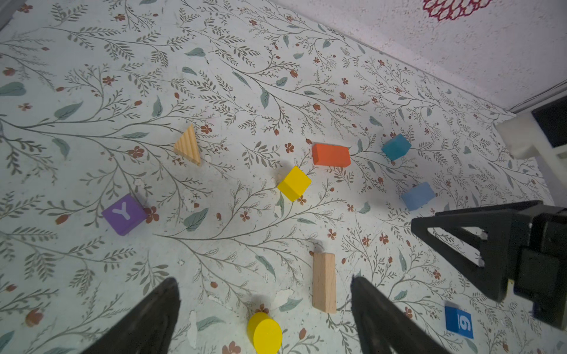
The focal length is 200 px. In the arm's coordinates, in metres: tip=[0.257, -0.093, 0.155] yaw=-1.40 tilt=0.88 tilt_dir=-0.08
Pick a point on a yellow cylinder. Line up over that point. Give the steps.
Yellow cylinder: at (264, 331)
Spot straight below the gripper: (226, 273)
Offset right in the picture ~ 0.037 m
Offset up in the picture ~ -0.049 m
Picture right, in the arm's axes = (cos(yaw), sin(yaw)) = (cos(-1.40), sin(-1.40)) = (0.170, -0.985)
Picture up, in the arm's axes = (-sin(yaw), cos(yaw)) = (0.985, 0.170)
Move = offset right * picture right + offset up * picture up = 0.037 * (0.170, -0.985) + (-0.049) * (0.985, 0.170) = (-0.042, -0.045) m
Goal = tip + move = (0.257, -0.093) + (-0.042, -0.045) = (0.215, -0.138) m
Length of the move = sqrt((-0.042)**2 + (-0.045)**2) = 0.062 m
Lined up already (within 0.02 m)? 0.062 >= 0.02, so no
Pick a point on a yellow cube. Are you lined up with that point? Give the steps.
Yellow cube: at (296, 182)
Spot straight below the gripper: (226, 273)
Offset right in the picture ~ 0.081 m
Offset up in the picture ~ 0.101 m
Picture right, in the arm's axes = (cos(yaw), sin(yaw)) = (cos(-1.40), sin(-1.40)) = (0.170, -0.985)
Picture up, in the arm's axes = (-sin(yaw), cos(yaw)) = (0.985, 0.170)
Move = offset right * picture right + offset up * picture up = 0.081 * (0.170, -0.985) + 0.101 * (0.985, 0.170) = (0.113, -0.063) m
Goal = tip + move = (0.257, -0.093) + (0.113, -0.063) = (0.370, -0.156) m
Length of the move = sqrt(0.113**2 + (-0.063)**2) = 0.129 m
Lined up (within 0.02 m)? 0.129 >= 0.02, so no
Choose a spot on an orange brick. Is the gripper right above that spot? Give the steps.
Orange brick: at (329, 155)
Spot straight below the gripper: (226, 273)
Offset right in the picture ~ 0.149 m
Offset up in the picture ~ 0.155 m
Picture right, in the arm's axes = (cos(yaw), sin(yaw)) = (cos(-1.40), sin(-1.40)) = (0.170, -0.985)
Picture up, in the arm's axes = (-sin(yaw), cos(yaw)) = (0.985, 0.170)
Move = offset right * picture right + offset up * picture up = 0.149 * (0.170, -0.985) + 0.155 * (0.985, 0.170) = (0.178, -0.120) m
Goal = tip + move = (0.257, -0.093) + (0.178, -0.120) = (0.435, -0.213) m
Length of the move = sqrt(0.178**2 + (-0.120)**2) = 0.215 m
Lined up (within 0.02 m)? 0.215 >= 0.02, so no
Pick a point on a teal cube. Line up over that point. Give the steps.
Teal cube: at (396, 148)
Spot straight below the gripper: (226, 273)
Offset right in the picture ~ 0.285 m
Offset up in the picture ~ 0.182 m
Picture right, in the arm's axes = (cos(yaw), sin(yaw)) = (cos(-1.40), sin(-1.40)) = (0.170, -0.985)
Picture up, in the arm's axes = (-sin(yaw), cos(yaw)) = (0.985, 0.170)
Move = offset right * picture right + offset up * picture up = 0.285 * (0.170, -0.985) + 0.182 * (0.985, 0.170) = (0.228, -0.250) m
Goal = tip + move = (0.257, -0.093) + (0.228, -0.250) = (0.485, -0.343) m
Length of the move = sqrt(0.228**2 + (-0.250)**2) = 0.338 m
Lined up already (within 0.02 m)? 0.338 >= 0.02, so no
